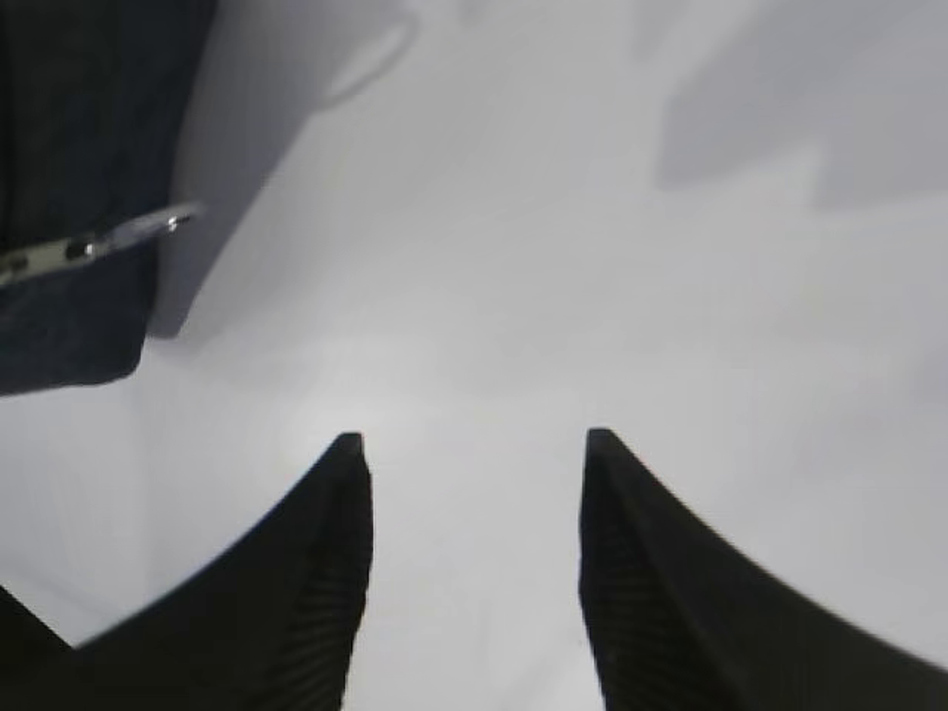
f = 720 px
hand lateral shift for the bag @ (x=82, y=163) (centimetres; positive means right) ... -8.9
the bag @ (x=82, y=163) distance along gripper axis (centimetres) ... 7.5
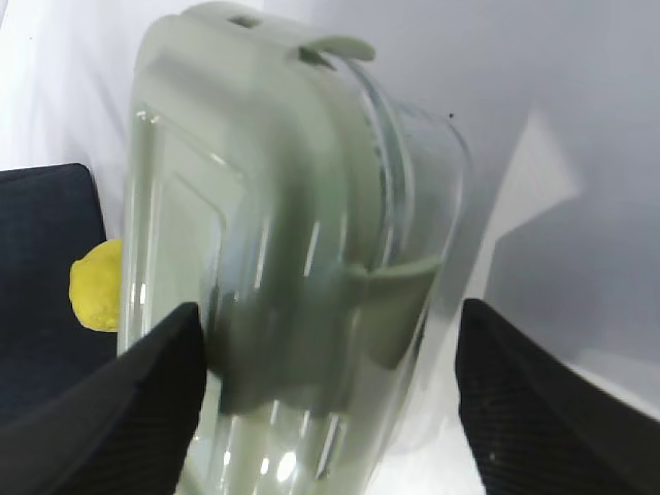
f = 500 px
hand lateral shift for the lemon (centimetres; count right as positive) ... -11.9
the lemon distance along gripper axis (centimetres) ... 13.3
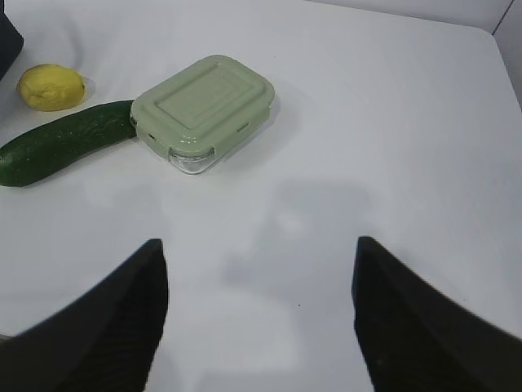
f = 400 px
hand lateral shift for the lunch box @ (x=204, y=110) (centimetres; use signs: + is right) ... -4.9
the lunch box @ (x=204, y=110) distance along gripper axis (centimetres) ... 29.4
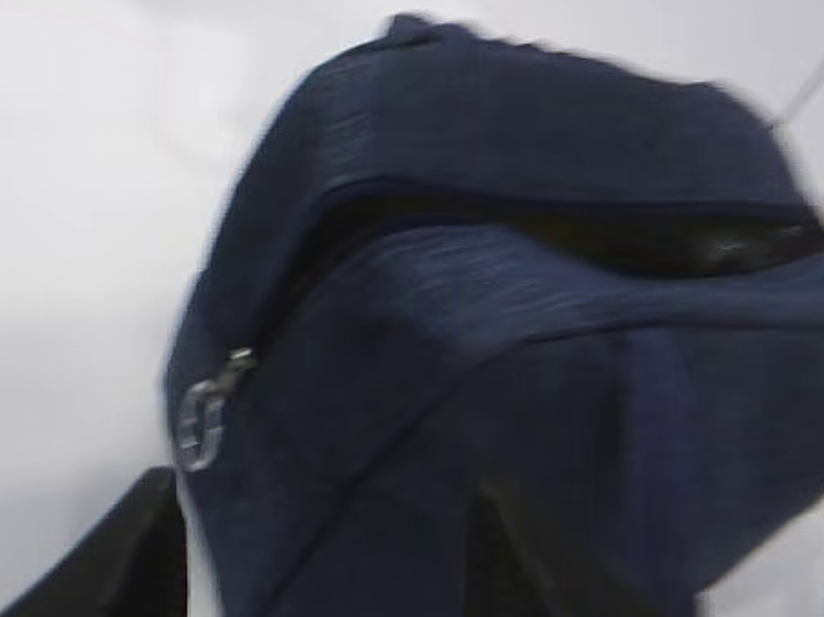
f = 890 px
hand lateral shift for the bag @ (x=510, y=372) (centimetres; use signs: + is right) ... +4.7
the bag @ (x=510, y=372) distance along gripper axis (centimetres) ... 9.1
